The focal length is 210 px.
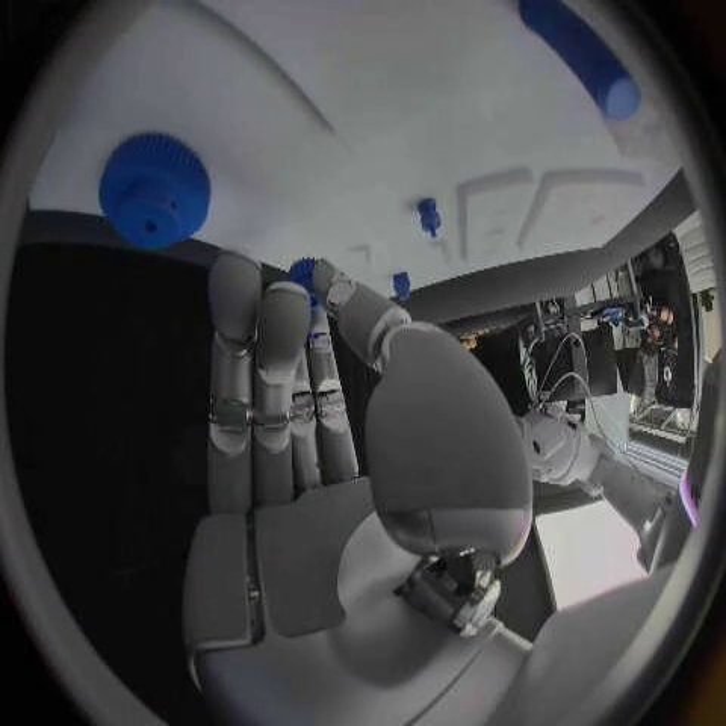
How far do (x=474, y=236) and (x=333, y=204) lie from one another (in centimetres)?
12.5

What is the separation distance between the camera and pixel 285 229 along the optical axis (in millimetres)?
126

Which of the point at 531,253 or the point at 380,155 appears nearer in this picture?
the point at 380,155

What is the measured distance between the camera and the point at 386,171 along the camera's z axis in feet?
0.310

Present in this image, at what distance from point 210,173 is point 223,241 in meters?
0.056

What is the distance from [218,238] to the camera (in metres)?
0.113

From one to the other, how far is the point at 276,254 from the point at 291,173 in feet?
0.251

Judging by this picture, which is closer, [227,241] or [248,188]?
[248,188]

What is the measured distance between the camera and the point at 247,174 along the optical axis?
7.8 cm

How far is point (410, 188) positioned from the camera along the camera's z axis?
107mm

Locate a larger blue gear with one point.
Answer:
(150, 188)

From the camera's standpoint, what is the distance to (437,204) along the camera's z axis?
122mm

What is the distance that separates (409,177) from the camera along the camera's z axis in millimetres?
99

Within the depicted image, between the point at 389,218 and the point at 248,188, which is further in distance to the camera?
the point at 389,218

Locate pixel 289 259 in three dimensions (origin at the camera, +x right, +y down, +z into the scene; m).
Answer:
(-0.059, -0.072, 0.164)

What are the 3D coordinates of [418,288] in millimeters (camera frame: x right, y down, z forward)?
(89, -87, 283)

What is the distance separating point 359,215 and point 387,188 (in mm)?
28

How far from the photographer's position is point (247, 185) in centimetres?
8.4
